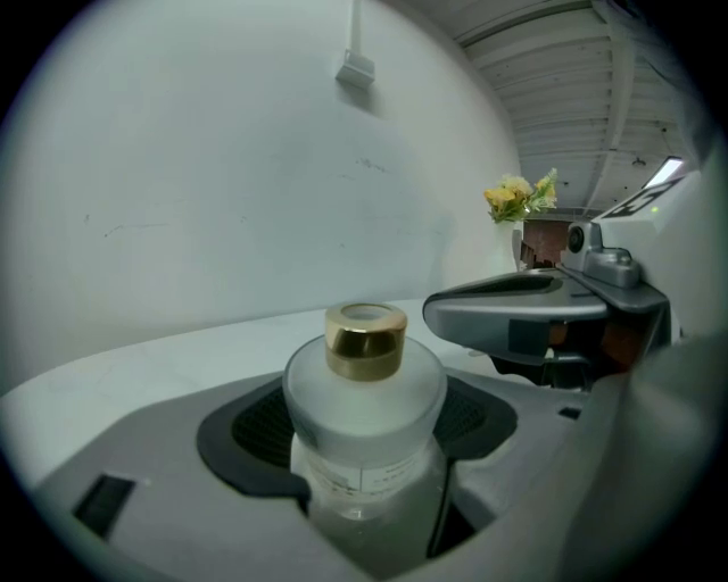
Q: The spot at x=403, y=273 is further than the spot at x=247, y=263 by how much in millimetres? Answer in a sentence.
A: The offset in depth of the spot at x=403, y=273 relative to the spot at x=247, y=263 is 194mm.
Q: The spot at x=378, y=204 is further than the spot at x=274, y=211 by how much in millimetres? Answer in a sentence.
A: The offset in depth of the spot at x=378, y=204 relative to the spot at x=274, y=211 is 107mm.
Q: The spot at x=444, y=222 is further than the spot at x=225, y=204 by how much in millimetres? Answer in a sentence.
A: The offset in depth of the spot at x=444, y=222 relative to the spot at x=225, y=204 is 294mm.
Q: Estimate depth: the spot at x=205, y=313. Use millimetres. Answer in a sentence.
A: The distance between the lens and the spot at x=205, y=313 is 215mm.
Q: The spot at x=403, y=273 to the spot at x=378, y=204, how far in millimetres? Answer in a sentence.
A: The straight-line distance between the spot at x=403, y=273 and the spot at x=378, y=204 is 182mm.
